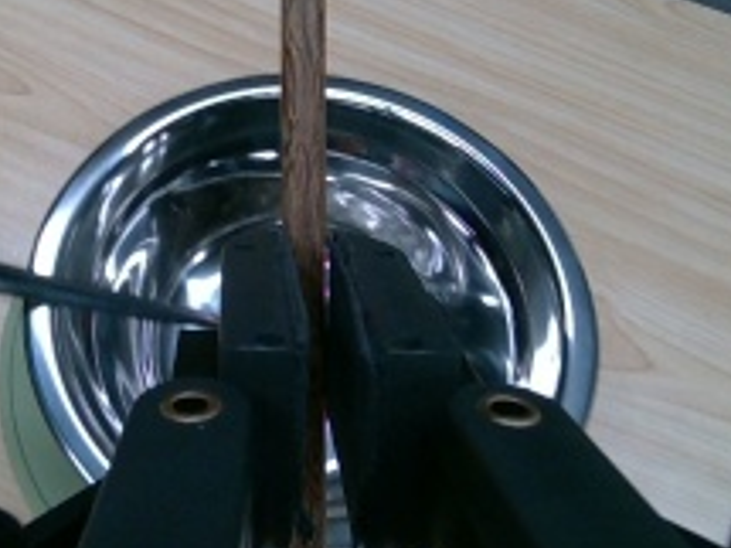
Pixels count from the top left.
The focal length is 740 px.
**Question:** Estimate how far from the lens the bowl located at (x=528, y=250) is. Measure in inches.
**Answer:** 7.9

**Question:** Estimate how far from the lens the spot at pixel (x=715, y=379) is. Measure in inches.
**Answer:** 9.8

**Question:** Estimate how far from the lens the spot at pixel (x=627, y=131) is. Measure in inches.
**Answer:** 11.6

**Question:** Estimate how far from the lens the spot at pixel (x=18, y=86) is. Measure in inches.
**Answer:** 10.0

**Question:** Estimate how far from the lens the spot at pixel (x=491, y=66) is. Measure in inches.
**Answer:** 11.8

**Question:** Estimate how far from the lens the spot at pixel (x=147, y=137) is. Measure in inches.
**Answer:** 7.6

